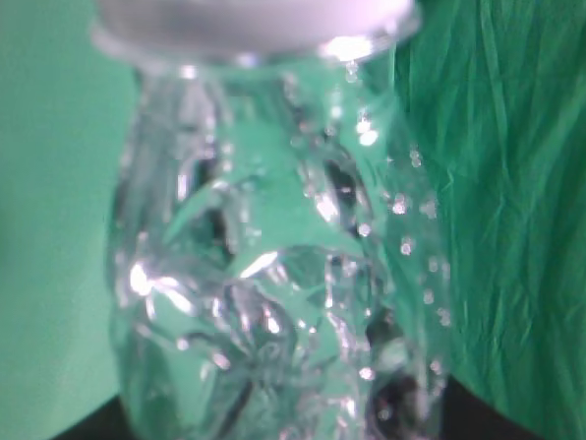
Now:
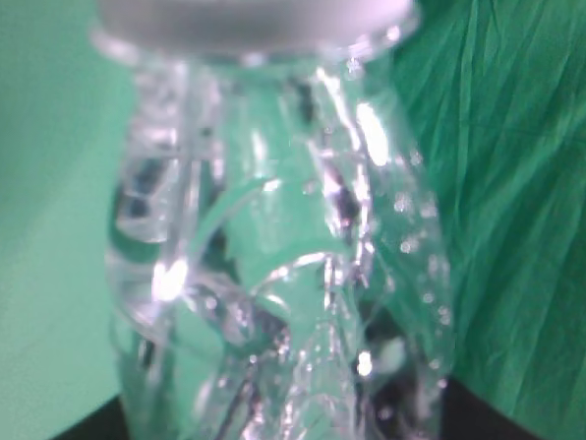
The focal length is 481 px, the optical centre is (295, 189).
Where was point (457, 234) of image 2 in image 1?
[510, 193]
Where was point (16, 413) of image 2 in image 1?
hidden
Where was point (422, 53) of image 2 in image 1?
[439, 19]
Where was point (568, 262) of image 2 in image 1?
out of view
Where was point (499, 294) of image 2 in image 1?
[566, 246]
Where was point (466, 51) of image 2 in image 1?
[483, 7]
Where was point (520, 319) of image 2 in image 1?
out of view
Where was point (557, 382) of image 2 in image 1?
out of view
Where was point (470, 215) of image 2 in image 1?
[519, 171]
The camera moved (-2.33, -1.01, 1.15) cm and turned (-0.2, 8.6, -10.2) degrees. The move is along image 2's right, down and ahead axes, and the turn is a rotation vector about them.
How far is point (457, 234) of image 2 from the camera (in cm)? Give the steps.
Match in image 1: (510, 193)
Lens distortion: small
With the camera's turn undone = (510, 193) rotated by (0.2, -8.6, 10.2) degrees = (425, 221)
Disparity in x = 425 - 457 = -32 px
Pixels from centre = 425 - 295 = 130 px
Depth = (focal length * move right - pixels from centre * move ahead) / disparity = (481 * (-2.33) - 130 * 1.15) / (-32) = (-1120.73 - 149.5) / (-32) = -1270.23 / (-32) = 39.7 cm
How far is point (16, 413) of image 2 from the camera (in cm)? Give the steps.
Match in image 1: hidden, so can't triangulate
Estimated depth: about 18.7 cm
